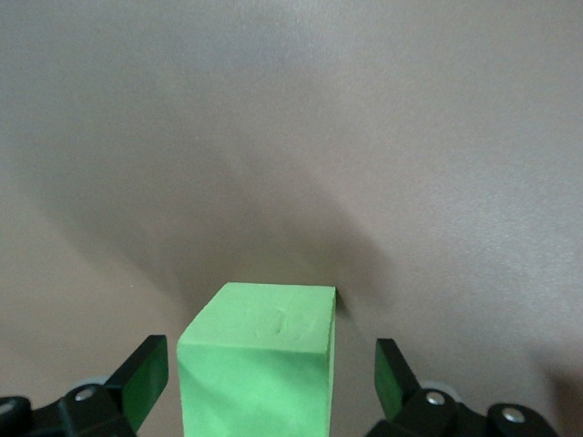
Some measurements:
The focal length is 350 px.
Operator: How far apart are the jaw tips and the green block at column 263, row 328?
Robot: ~33 mm
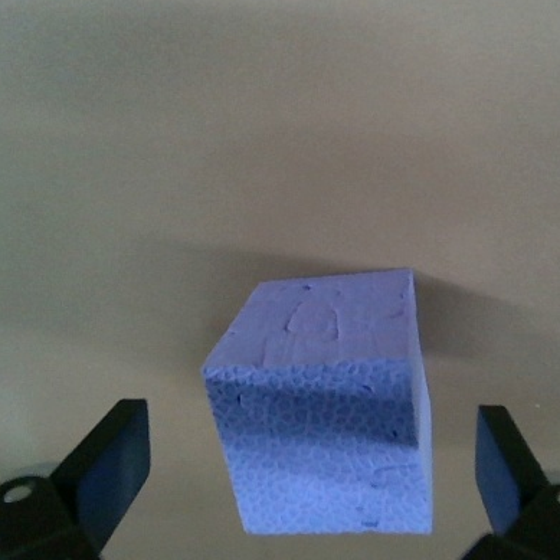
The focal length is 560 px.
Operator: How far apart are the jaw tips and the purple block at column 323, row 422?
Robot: ~17 mm
